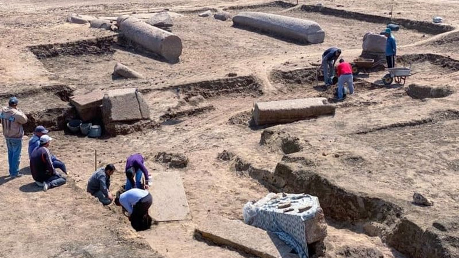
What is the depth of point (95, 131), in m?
14.04
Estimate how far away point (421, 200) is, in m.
8.57
